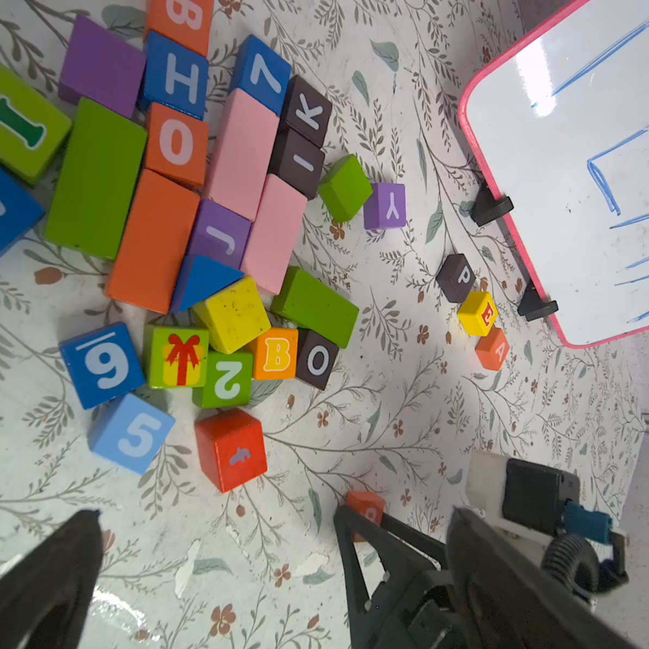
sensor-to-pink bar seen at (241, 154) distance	200 mm.
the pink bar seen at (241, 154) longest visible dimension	60 mm.
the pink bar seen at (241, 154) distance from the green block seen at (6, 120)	103 mm.
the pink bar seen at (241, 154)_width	31 mm.
